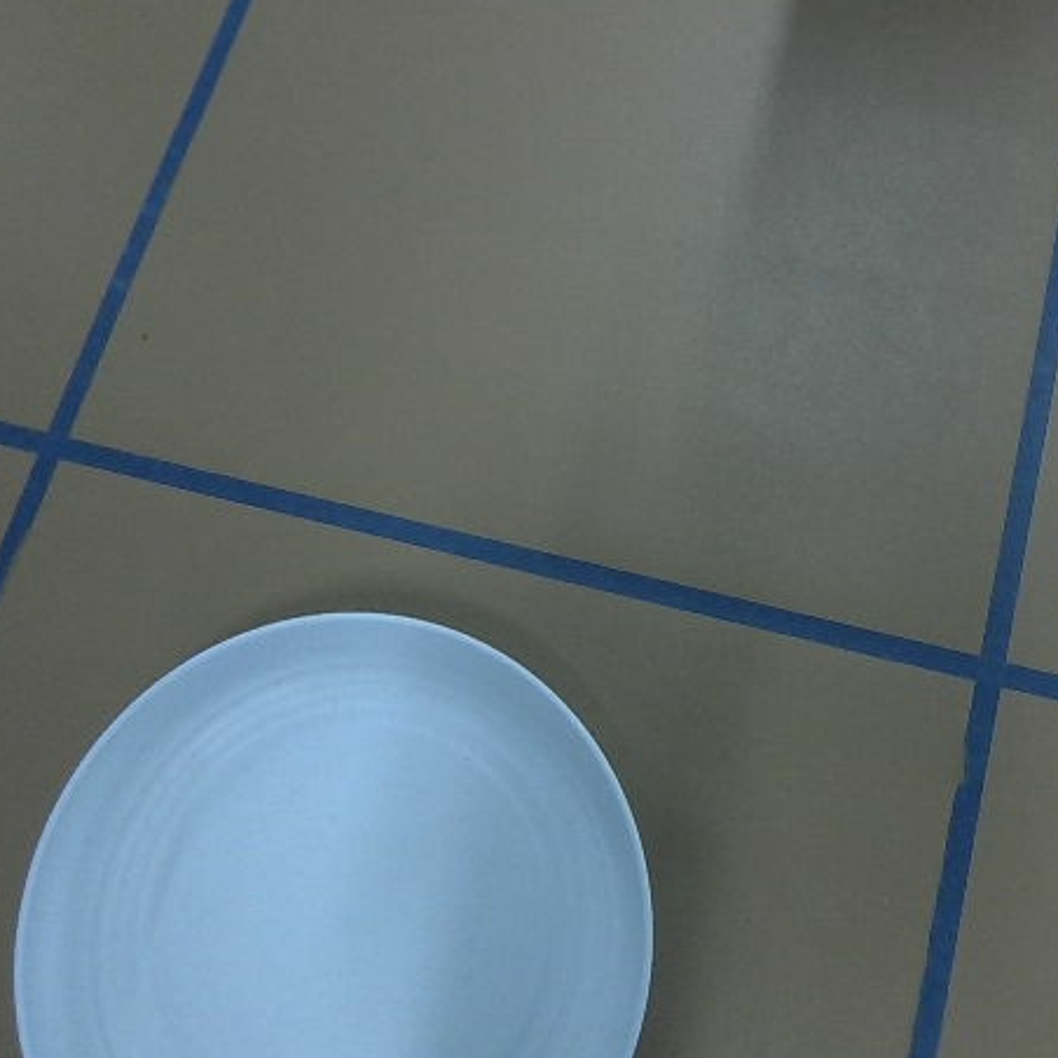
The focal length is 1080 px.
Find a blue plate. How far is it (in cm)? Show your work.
Location: (338, 860)
Endpoints: (38, 846), (640, 846)
Size in pixels = 640 - 38 = 602 px
True size: about 22.5 cm
Depth = focal length * true size / size in pixels = 1080 * 22.5 / 602 = 40.4 cm
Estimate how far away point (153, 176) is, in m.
0.498
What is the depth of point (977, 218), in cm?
47.9
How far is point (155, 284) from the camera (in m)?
0.484
